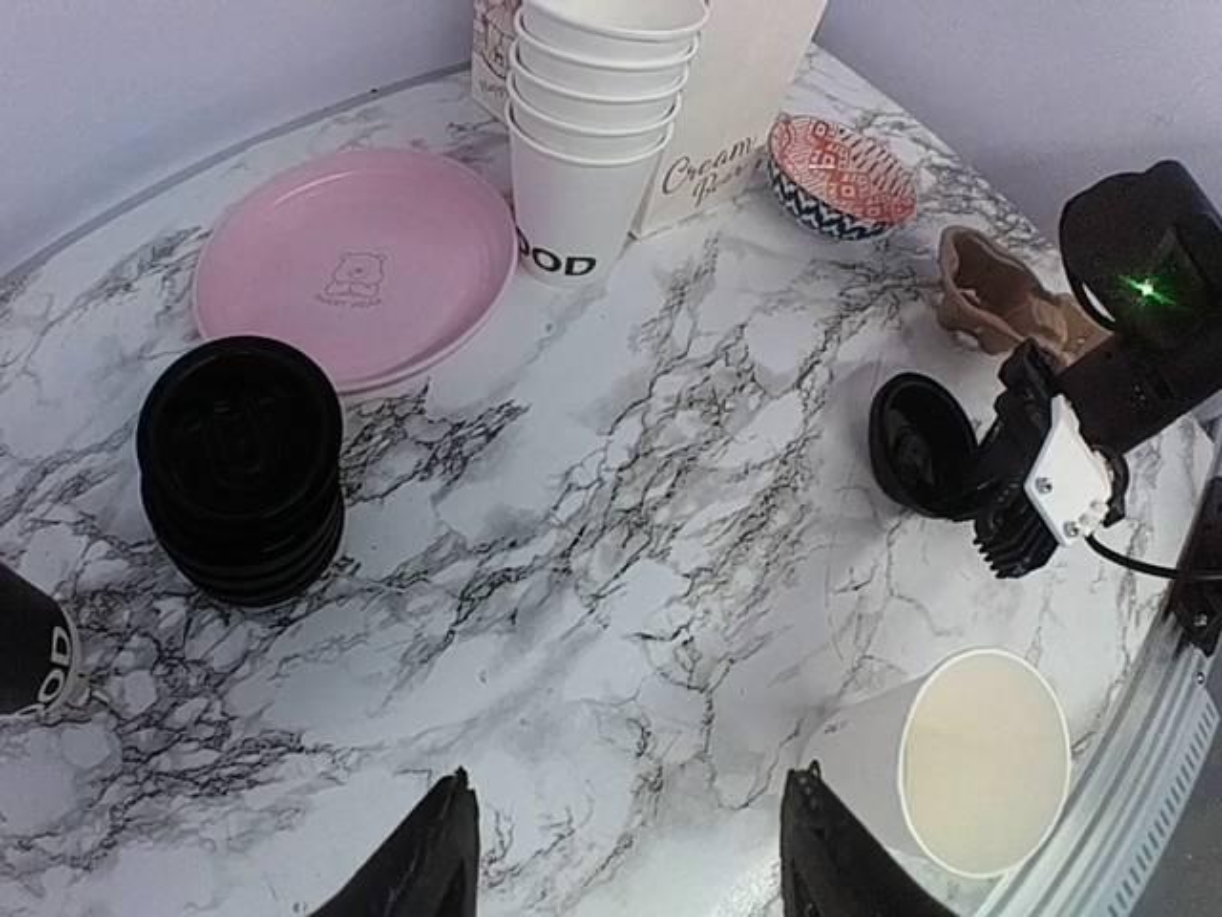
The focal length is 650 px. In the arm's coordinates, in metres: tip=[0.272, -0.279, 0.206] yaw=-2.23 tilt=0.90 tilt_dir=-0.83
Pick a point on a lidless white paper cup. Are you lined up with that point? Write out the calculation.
Lidless white paper cup: at (986, 753)
Spot straight below the gripper: (545, 778)
Offset right in the picture ≈ 0.182 m
Offset up in the picture ≈ -0.005 m (measured in the arm's xy plane; from this camera angle, the point appears above the landing spot)
Picture right, in the arm's axes = (cos(yaw), sin(yaw)) = (cos(-2.23), sin(-2.23)) = (-0.612, -0.790)
Picture up, in the arm's axes = (-sin(yaw), cos(yaw)) = (0.790, -0.612)
Move = offset right × picture right + offset up × picture up = 0.182 × (-0.612, -0.790) + (-0.005) × (0.790, -0.612) = (-0.115, -0.141) m
New position = tip + move = (0.272, -0.279) + (-0.115, -0.141) = (0.157, -0.420) m
Distance to move = √((-0.115)² + (-0.141)²) = 0.182 m
Lined up (within 0.02 m)? 0.182 ≥ 0.02, so no
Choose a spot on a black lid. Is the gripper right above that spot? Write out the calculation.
Black lid: at (239, 434)
Spot straight below the gripper: (545, 778)
Offset right in the picture ≈ -0.139 m
Offset up in the picture ≈ 0.127 m
Picture right, in the arm's axes = (cos(yaw), sin(yaw)) = (cos(-2.23), sin(-2.23)) = (-0.612, -0.790)
Picture up, in the arm's axes = (-sin(yaw), cos(yaw)) = (0.790, -0.612)
Move = offset right × picture right + offset up × picture up = -0.139 × (-0.612, -0.790) + 0.127 × (0.790, -0.612) = (0.185, 0.032) m
New position = tip + move = (0.272, -0.279) + (0.185, 0.032) = (0.457, -0.247) m
Distance to move = √(0.185² + 0.032²) = 0.188 m
Lined up (within 0.02 m)? 0.188 ≥ 0.02, so no
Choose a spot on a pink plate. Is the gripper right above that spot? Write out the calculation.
Pink plate: at (367, 258)
Spot straight below the gripper: (545, 778)
Offset right in the picture ≈ -0.123 m
Offset up in the picture ≈ 0.286 m
Picture right, in the arm's axes = (cos(yaw), sin(yaw)) = (cos(-2.23), sin(-2.23)) = (-0.612, -0.790)
Picture up, in the arm's axes = (-sin(yaw), cos(yaw)) = (0.790, -0.612)
Move = offset right × picture right + offset up × picture up = -0.123 × (-0.612, -0.790) + 0.286 × (0.790, -0.612) = (0.301, -0.078) m
New position = tip + move = (0.272, -0.279) + (0.301, -0.078) = (0.573, -0.357) m
Distance to move = √(0.301² + (-0.078)²) = 0.311 m
Lined up (within 0.02 m)? 0.311 ≥ 0.02, so no
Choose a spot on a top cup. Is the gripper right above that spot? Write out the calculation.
Top cup: at (646, 37)
Spot straight below the gripper: (545, 778)
Offset right in the picture ≈ 0.016 m
Offset up in the picture ≈ 0.270 m
Picture right, in the arm's axes = (cos(yaw), sin(yaw)) = (cos(-2.23), sin(-2.23)) = (-0.612, -0.790)
Picture up, in the arm's axes = (-sin(yaw), cos(yaw)) = (0.790, -0.612)
Move = offset right × picture right + offset up × picture up = 0.016 × (-0.612, -0.790) + 0.270 × (0.790, -0.612) = (0.204, -0.178) m
New position = tip + move = (0.272, -0.279) + (0.204, -0.178) = (0.476, -0.457) m
Distance to move = √(0.204² + (-0.178)²) = 0.271 m
Lined up (within 0.02 m)? 0.271 ≥ 0.02, so no
